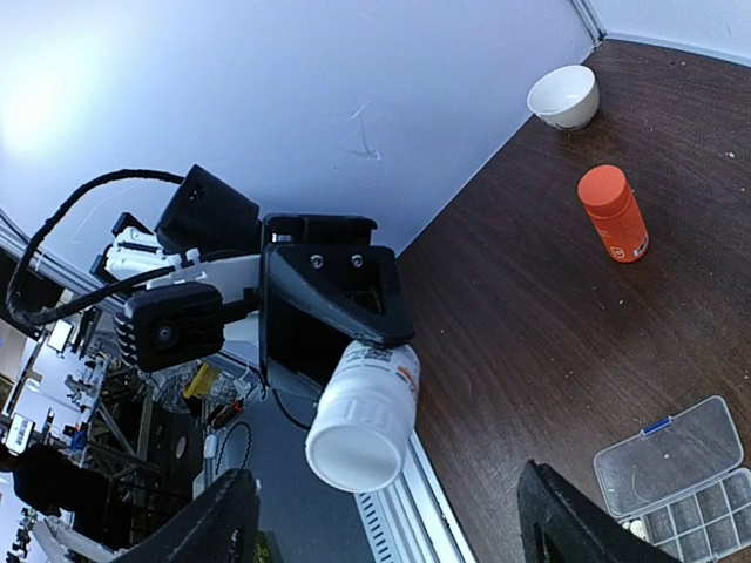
As viewed by the camera, the orange bottle at (606, 194) sits, relative to the gripper fingers, on the right.
Vertical direction in the photo, the box lid at (682, 452) to the orange bottle at (606, 194): up.
Keeping the gripper fixed, to line up with it the box lid at (682, 452) would have to be pushed in this view to the left.
